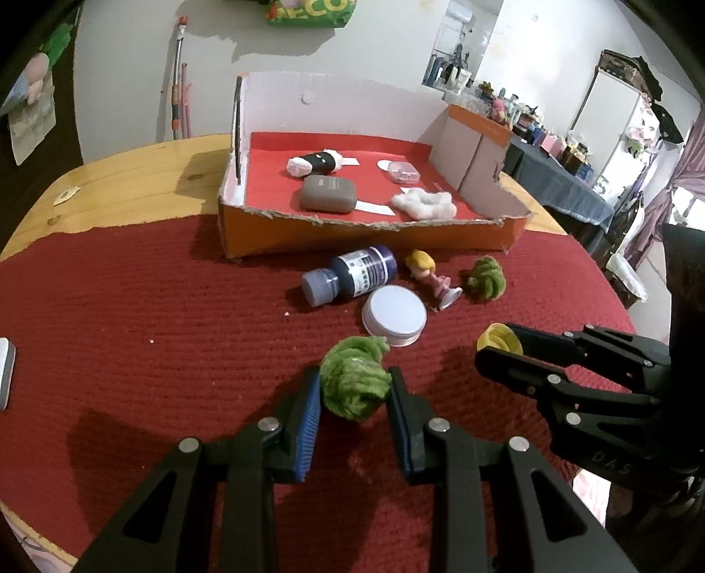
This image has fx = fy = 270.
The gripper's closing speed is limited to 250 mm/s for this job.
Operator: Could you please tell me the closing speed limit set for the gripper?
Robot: The gripper's closing speed limit is 250 mm/s.
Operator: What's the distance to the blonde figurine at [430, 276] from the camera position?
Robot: 18.6 cm
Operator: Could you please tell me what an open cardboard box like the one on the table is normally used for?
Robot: It is normally used for storing or carrying items.
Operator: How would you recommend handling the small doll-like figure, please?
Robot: Gently, around its body.
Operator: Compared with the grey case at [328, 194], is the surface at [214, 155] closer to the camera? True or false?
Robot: false
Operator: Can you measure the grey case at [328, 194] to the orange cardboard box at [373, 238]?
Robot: 6.9 cm
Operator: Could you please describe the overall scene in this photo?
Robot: A black gripper holds a fuzzy green bundle above a table covered with a dark red cloth, and another black gripper reaches in from the right. An open cardboard box with a red interior holds several small items, and a few more objects lie in front of it. Behind the table is a room with pale walls and a cluttered surface.
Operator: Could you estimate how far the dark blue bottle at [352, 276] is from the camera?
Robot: 15.6 cm
